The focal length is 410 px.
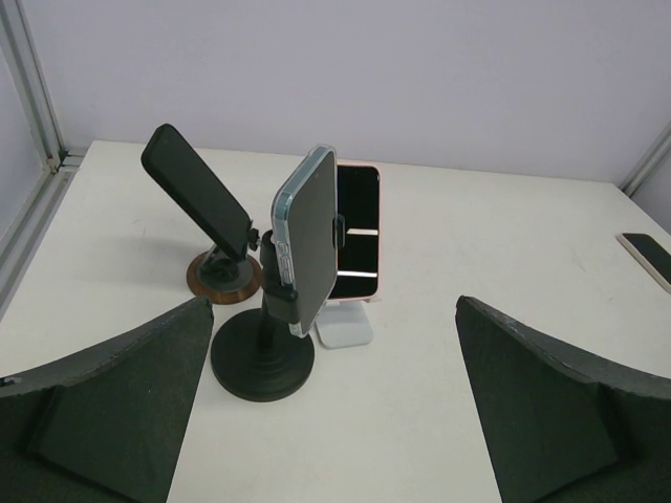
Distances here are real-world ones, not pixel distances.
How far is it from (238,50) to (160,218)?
28.7 centimetres

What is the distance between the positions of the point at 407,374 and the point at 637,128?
0.78 metres

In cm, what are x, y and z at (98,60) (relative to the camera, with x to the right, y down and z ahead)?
(-36.2, -29.9, 61.4)

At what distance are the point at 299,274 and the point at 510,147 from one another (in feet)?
2.32

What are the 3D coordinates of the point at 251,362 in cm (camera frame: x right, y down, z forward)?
(-9.1, 10.8, 42.9)

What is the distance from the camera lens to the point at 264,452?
384 millimetres

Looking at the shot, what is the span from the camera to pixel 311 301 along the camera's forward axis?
0.33 metres

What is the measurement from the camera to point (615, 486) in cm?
6.8

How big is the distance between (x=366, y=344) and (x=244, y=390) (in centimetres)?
15.4

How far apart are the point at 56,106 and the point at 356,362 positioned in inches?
24.44

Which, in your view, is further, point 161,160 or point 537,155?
point 537,155

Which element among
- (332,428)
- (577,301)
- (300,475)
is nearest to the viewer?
(300,475)

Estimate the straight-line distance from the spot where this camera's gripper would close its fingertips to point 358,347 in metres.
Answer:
0.35

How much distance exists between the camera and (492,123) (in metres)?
0.79

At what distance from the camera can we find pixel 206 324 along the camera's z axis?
0.14 metres

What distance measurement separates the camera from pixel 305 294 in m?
0.31

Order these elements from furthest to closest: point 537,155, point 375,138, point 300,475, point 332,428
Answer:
point 537,155
point 375,138
point 332,428
point 300,475

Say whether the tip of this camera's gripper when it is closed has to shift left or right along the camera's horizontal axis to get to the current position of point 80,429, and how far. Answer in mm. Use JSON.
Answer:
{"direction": "left", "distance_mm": 45}

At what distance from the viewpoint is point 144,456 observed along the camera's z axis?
9.7 cm

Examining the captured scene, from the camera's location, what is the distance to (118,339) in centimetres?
10.2

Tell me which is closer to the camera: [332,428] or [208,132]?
[332,428]

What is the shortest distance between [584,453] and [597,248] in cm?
78.8

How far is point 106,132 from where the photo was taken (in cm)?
69.1

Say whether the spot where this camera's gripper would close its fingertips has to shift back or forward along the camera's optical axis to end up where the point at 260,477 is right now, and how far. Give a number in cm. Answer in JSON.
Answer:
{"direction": "forward", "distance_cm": 21.8}

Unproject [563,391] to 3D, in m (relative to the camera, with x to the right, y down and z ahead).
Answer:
(0.044, 0.026, 0.079)

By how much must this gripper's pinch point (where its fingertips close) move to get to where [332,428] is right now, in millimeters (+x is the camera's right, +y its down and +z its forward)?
(-3, 153, 262)

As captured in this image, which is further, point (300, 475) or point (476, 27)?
point (476, 27)
